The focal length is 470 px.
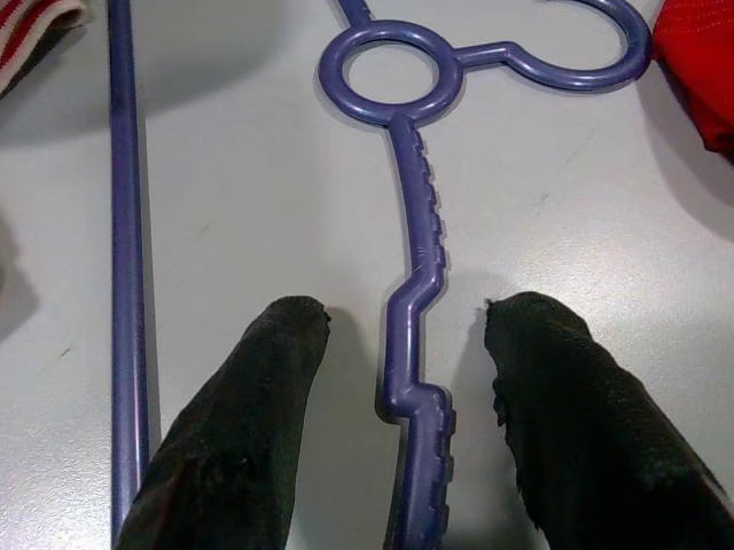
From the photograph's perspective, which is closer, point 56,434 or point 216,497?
point 216,497

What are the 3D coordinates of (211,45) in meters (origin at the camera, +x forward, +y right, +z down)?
(0.154, -0.052, -0.075)

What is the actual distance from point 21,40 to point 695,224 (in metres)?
0.194

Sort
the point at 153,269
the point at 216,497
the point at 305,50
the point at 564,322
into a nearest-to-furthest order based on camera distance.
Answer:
the point at 216,497 < the point at 564,322 < the point at 153,269 < the point at 305,50

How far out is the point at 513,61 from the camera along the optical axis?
144mm

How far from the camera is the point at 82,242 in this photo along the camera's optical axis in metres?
0.122

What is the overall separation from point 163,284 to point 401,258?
60mm

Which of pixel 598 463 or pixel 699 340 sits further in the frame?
pixel 699 340

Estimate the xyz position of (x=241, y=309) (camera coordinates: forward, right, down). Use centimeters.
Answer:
(11.3, -3.1, 1.0)

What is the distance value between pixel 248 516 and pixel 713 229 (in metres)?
0.133

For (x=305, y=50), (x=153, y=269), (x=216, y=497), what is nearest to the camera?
(x=216, y=497)

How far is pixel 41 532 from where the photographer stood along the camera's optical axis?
0.308 feet

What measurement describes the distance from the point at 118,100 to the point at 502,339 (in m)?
0.129

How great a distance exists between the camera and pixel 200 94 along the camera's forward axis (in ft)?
0.473

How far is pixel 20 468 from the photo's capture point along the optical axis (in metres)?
0.099

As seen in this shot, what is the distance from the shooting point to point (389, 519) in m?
0.094

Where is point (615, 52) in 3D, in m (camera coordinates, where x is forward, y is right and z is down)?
(0.152, 0.082, -0.072)

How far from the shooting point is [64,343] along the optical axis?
0.364 ft

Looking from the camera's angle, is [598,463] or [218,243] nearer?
[598,463]

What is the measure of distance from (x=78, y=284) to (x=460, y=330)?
0.096 meters

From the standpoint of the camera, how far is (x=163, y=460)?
6.1 centimetres

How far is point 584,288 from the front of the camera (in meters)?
0.116

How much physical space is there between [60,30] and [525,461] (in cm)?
18.8
